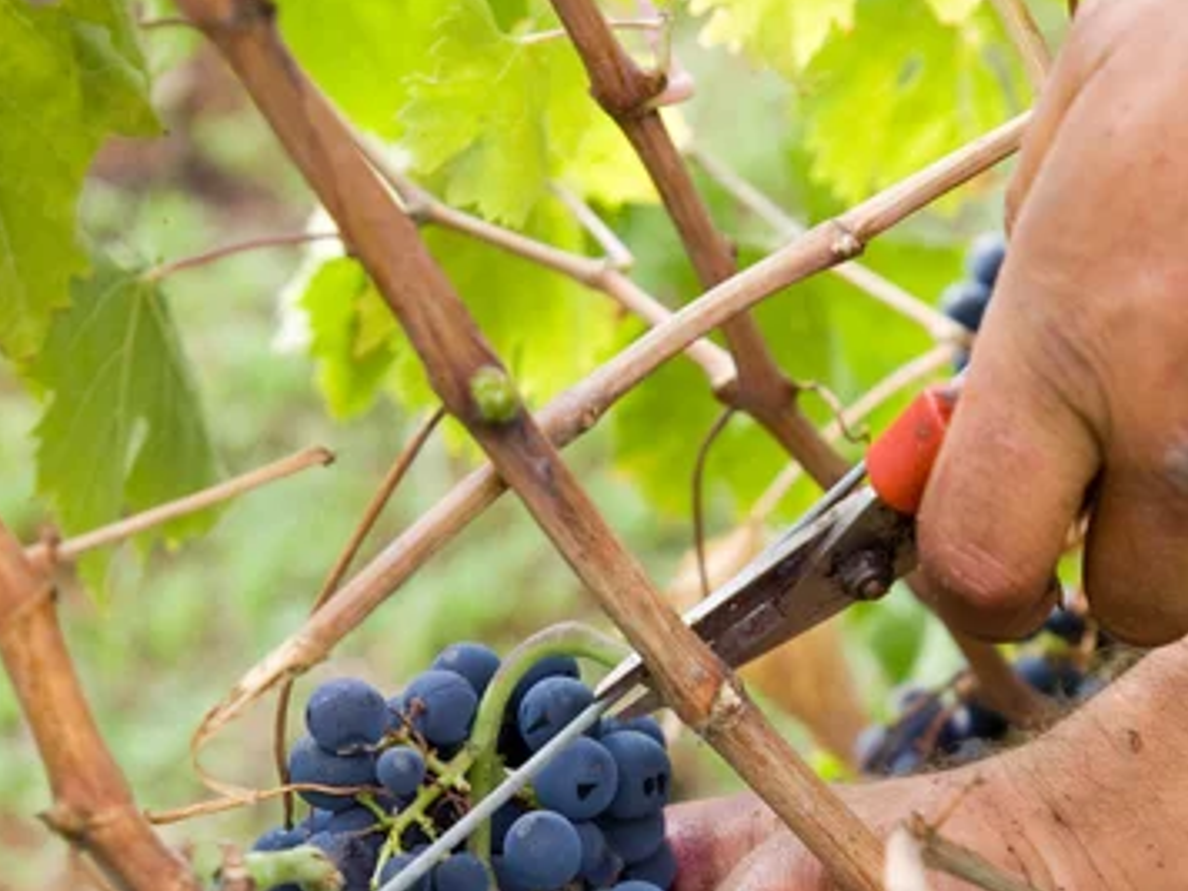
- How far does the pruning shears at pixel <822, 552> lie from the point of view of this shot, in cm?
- about 60.2 cm
